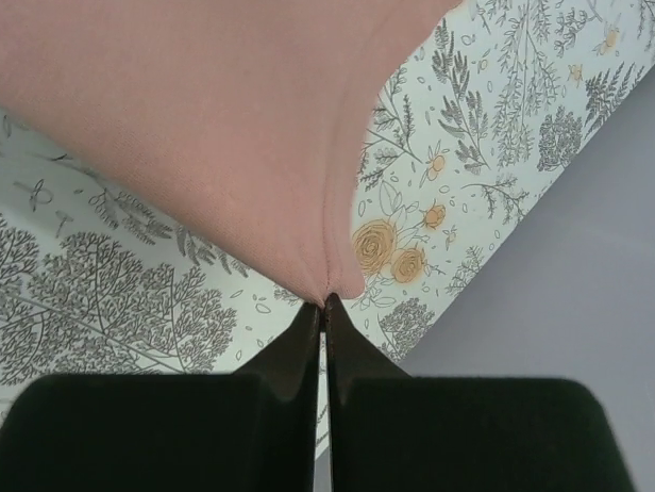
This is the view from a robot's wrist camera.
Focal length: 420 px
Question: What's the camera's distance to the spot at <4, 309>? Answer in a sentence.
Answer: Relative to the camera, the spot at <4, 309> sits at a depth of 17.1 cm.

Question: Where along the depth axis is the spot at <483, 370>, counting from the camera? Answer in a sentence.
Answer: The estimated depth of the spot at <483, 370> from the camera is 34.1 cm.

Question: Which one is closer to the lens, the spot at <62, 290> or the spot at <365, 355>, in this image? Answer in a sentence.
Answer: Between the spot at <62, 290> and the spot at <365, 355>, the one closer to the camera is the spot at <365, 355>.

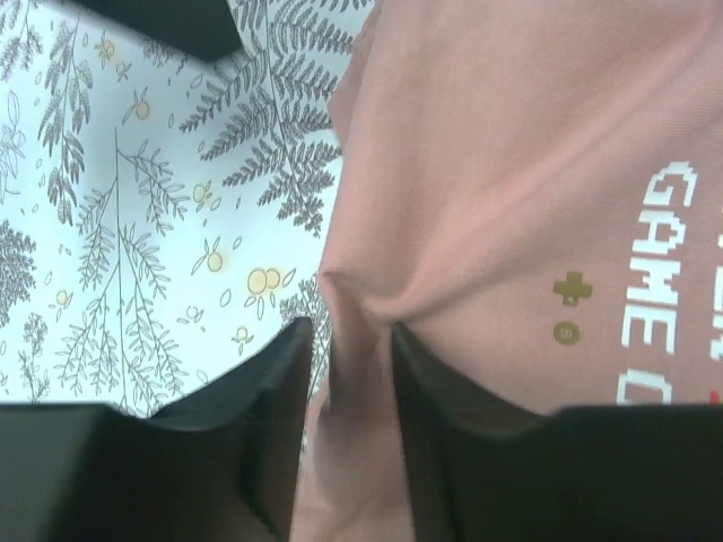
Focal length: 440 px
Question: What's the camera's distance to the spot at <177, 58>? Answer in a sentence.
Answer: Relative to the camera, the spot at <177, 58> sits at a depth of 21.4 cm.

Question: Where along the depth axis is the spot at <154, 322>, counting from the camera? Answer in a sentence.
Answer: The estimated depth of the spot at <154, 322> from the camera is 21.4 cm.

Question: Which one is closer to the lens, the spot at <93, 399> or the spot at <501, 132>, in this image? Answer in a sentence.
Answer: Between the spot at <93, 399> and the spot at <501, 132>, the one closer to the camera is the spot at <501, 132>.

